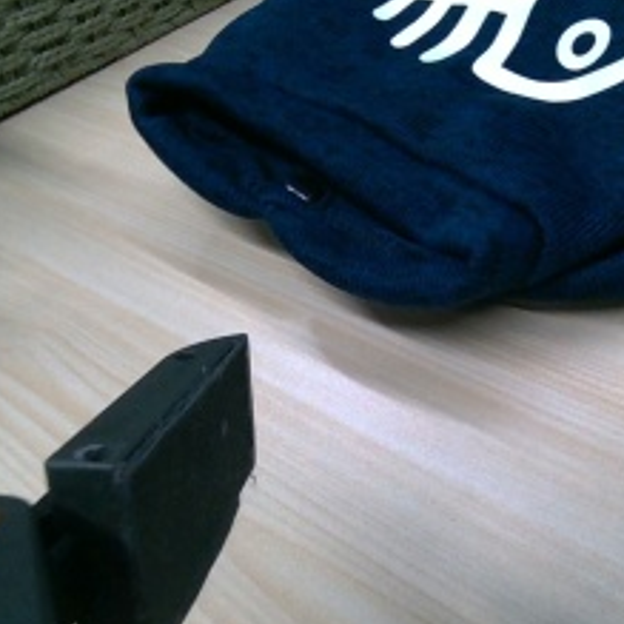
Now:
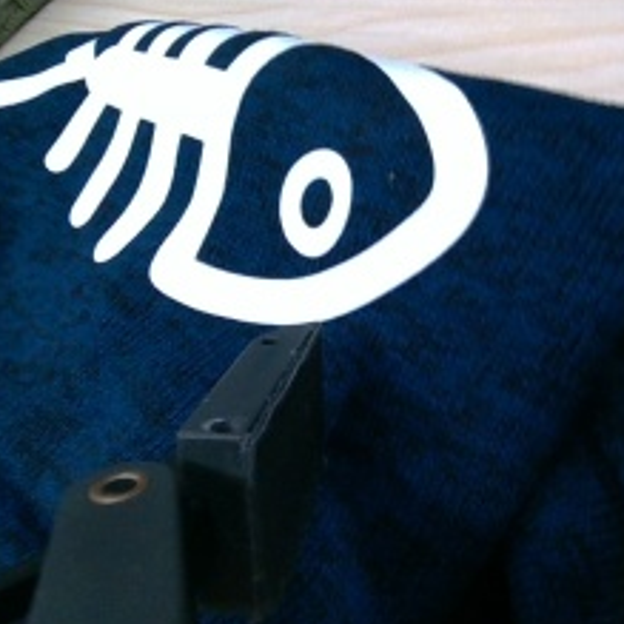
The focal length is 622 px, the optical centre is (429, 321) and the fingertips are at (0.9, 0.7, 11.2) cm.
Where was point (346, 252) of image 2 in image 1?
[602, 63]
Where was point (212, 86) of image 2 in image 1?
out of view
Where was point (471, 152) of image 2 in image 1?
out of view
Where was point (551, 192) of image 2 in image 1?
out of view
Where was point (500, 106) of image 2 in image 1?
out of view
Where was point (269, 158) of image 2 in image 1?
[554, 22]
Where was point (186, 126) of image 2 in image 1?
[493, 7]
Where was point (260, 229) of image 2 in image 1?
[542, 56]
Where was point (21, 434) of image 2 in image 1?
[410, 119]
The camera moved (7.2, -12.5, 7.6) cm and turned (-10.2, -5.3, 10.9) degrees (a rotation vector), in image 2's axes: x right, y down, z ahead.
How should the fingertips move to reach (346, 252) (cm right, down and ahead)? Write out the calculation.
Match in image 1: (602, 63)
Lens distortion: small
Without the rotation = (602, 63) rotated by (10.2, 5.3, -10.9) degrees = (616, -128)
Disparity in y = -128 − 252 = -380 px
Pixels from centre = -128 − 321 = -449 px
Depth = (focal length × move down − pixels from centre × move ahead) / disparity = (622 × (-12.5) − (-449) × 7.6) / (-380) = (-7775 − (-3412.4)) / (-380) = -4362.6 / (-380) = 11.5 cm
Right of the camera = (x − centre x) × depth / focal length = (346 − 429) × 11.5 / 622 = -1.5 cm
Down from the camera = (y − centre y) × depth / focal length = (252 − 321) × 11.5 / 622 = -1.3 cm
Offset = (right, down, depth) − fingertips = (-1.5, -1.3, 11.5) − (0.9, 0.7, 11.2) = (-2.4, -2.0, 0.3) cm
Is that point where the fingertips would close? maybe
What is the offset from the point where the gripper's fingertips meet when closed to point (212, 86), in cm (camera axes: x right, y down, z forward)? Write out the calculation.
Match in image 1: out of view, so can't triangulate
Depth by eye ≈ 13.4 cm
Right of the camera = (x − centre x) × depth / focal length = (212 − 429) × 13.4 / 622 = -4.7 cm
Down from the camera = (y − centre y) × depth / focal length = (86 − 321) × 13.4 / 622 = -5.1 cm
Offset = (right, down, depth) − fingertips = (-4.7, -5.1, 13.4) − (0.9, 0.7, 11.2) = (-5.6, -5.8, 2.2) cm
Is that point where the fingertips would close? no
